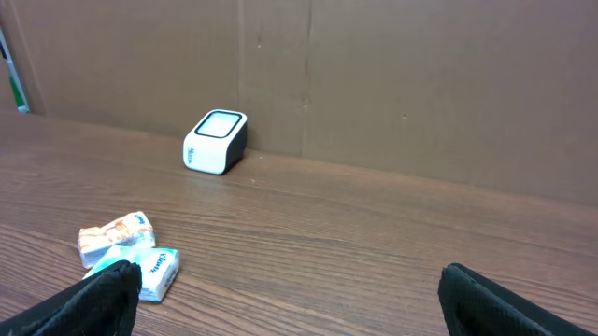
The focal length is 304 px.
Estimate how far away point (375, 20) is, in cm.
51.5
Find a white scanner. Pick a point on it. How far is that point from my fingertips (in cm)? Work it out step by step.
Where the fingertips would meet: pixel (295, 277), depth ≈ 9.5 cm
White scanner: pixel (214, 141), depth ≈ 54.5 cm
Ahead = object depth − fingertip depth = 54.5 − 9.5 = 45.0 cm
Right of the fingertips ≈ -14.5 cm
Down from the fingertips ≈ -8.0 cm
Straight-line distance = √(ahead² + right² + down²) = √(45.0² + (-14.5)² + (-8.0)²) = 48.0 cm
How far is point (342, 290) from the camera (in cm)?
32.7
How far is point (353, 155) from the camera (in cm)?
62.1
